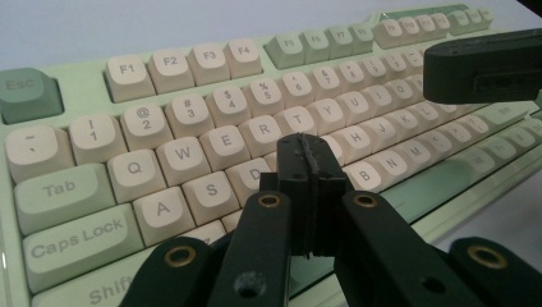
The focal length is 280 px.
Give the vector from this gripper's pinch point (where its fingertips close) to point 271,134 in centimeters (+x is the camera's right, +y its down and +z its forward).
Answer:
(-1.0, -1.5, 1.3)

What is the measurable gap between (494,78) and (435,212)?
63 mm

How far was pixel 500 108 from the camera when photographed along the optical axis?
0.181 meters

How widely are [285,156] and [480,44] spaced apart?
0.306 feet

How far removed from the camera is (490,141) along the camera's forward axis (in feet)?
0.529

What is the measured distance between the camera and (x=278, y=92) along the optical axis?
0.444 ft

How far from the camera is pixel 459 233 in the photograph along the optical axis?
0.150 meters

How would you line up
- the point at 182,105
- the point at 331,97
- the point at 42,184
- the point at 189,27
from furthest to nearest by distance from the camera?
the point at 189,27, the point at 331,97, the point at 182,105, the point at 42,184

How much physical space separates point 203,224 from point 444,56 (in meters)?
0.115

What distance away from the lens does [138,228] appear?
95 millimetres

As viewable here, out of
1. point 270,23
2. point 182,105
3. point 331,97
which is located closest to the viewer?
point 182,105

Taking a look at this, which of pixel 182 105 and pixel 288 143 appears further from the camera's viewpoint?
pixel 182 105

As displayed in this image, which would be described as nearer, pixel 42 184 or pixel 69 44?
pixel 42 184

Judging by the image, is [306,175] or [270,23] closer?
[306,175]

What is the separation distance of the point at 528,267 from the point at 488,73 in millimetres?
84

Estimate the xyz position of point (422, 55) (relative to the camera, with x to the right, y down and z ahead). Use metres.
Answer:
(0.103, -0.066, 0.186)

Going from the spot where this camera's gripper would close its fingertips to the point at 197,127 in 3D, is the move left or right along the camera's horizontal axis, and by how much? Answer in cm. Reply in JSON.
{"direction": "left", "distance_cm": 4.1}

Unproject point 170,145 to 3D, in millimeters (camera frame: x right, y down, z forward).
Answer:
(-39, -3, 110)

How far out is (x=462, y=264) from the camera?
54 millimetres

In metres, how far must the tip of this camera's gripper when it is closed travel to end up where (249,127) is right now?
0.029

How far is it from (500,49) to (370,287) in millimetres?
102

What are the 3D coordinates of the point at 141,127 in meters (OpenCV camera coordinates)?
(-0.051, -0.010, 0.109)

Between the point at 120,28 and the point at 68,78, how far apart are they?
87 mm

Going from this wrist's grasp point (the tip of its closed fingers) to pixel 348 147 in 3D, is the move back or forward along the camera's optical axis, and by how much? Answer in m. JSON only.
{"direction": "forward", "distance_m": 0.020}

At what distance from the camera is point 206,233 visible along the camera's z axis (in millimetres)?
97

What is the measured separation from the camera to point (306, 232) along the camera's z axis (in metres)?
0.077

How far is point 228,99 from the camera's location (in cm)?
12.6
